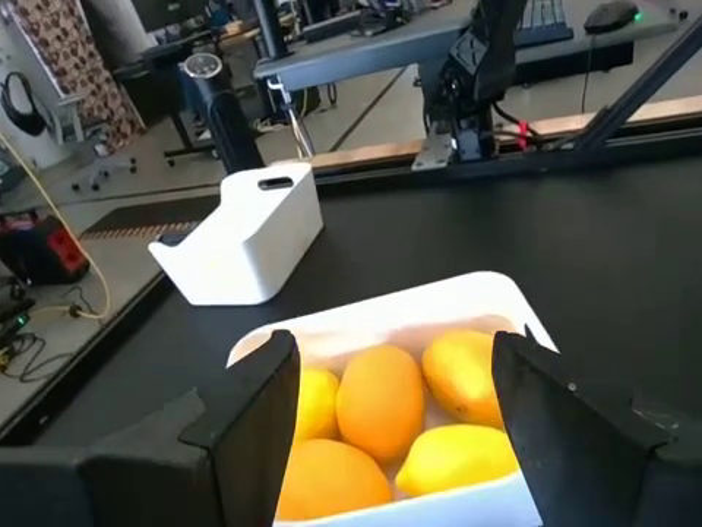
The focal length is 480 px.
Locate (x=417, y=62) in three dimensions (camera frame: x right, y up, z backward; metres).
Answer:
(0.129, 0.388, -0.914)

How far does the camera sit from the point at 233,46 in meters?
3.652

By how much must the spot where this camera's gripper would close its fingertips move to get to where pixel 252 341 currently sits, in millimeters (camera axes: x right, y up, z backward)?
(-80, -35, -225)

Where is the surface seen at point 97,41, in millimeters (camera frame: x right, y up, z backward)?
(-2398, 2095, -4481)

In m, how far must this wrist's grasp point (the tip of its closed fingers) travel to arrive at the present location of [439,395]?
0.211

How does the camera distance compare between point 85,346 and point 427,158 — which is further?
point 427,158

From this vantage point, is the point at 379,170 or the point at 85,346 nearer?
the point at 85,346

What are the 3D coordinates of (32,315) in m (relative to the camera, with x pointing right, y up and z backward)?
(-1.737, -0.284, -2.579)

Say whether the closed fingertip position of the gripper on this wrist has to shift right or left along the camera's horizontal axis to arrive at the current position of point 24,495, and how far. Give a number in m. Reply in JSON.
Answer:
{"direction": "left", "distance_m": 0.036}

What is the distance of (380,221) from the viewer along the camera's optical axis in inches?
23.57

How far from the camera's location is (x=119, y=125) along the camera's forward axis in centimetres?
474.1

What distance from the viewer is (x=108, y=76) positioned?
4659 millimetres

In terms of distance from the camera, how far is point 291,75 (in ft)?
3.344

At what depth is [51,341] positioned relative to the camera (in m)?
2.300

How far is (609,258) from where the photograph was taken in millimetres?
421

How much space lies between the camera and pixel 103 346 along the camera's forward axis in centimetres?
51.7

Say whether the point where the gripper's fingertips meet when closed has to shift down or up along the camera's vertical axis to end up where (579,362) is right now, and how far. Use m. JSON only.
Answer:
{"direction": "down", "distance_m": 0.051}

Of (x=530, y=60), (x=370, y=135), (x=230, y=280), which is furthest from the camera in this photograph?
(x=370, y=135)

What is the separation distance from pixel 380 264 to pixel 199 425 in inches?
18.02

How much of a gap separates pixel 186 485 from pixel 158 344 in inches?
19.56

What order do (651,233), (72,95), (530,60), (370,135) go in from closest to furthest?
(651,233) < (530,60) < (370,135) < (72,95)

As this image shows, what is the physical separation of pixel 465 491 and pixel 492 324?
0.423 feet

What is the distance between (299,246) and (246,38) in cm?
360.5

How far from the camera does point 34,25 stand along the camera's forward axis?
13.383 feet

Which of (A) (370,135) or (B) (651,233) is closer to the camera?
(B) (651,233)

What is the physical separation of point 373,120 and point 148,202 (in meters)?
1.804
